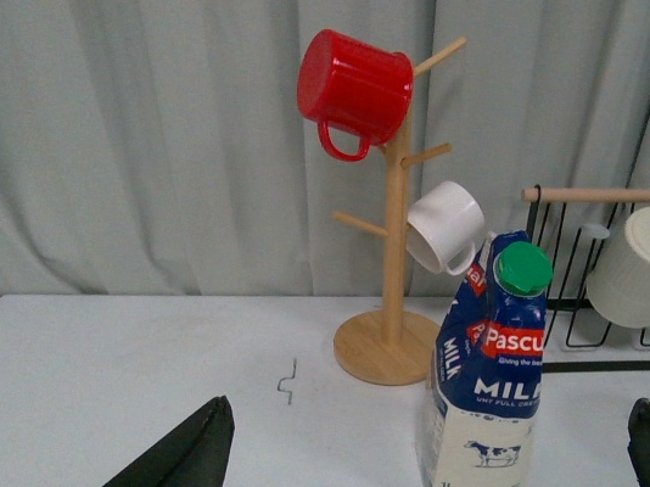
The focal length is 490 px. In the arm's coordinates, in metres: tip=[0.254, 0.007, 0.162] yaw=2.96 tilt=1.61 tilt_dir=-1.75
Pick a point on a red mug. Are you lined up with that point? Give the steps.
Red mug: pixel (354, 88)
Spot straight below the gripper: below the picture
Gap right in the picture ≈ -0.025 m
Gap up in the picture ≈ 0.301 m
Picture right, in the arm's axes = (cos(yaw), sin(yaw)) = (cos(2.96), sin(2.96)) = (-0.984, 0.181)
Picture up, in the arm's axes = (-sin(yaw), cos(yaw)) = (-0.181, -0.984)
Move = gap right × picture right + gap up × picture up = -0.025 × (-0.984, 0.181) + 0.301 × (-0.181, -0.984) = (-0.030, -0.301) m
Target = tip + move = (0.254, 0.007) + (-0.030, -0.301) = (0.224, -0.294) m
Distance to move = √((-0.030)² + (-0.301)²) = 0.302 m
Lined up (within 0.02 m)? 0.302 ≥ 0.02, so no
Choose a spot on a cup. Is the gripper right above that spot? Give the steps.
Cup: pixel (446, 219)
Spot straight below the gripper: below the picture
Gap right in the picture ≈ 0.061 m
Gap up in the picture ≈ 0.365 m
Picture right, in the arm's axes = (cos(yaw), sin(yaw)) = (cos(2.96), sin(2.96)) = (-0.984, 0.181)
Picture up, in the arm's axes = (-sin(yaw), cos(yaw)) = (-0.181, -0.984)
Move = gap right × picture right + gap up × picture up = 0.061 × (-0.984, 0.181) + 0.365 × (-0.181, -0.984) = (-0.126, -0.348) m
Target = tip + move = (0.254, 0.007) + (-0.126, -0.348) = (0.128, -0.341) m
Distance to move = √((-0.126)² + (-0.348)²) = 0.370 m
Lined up (within 0.02 m)? 0.370 ≥ 0.02, so no
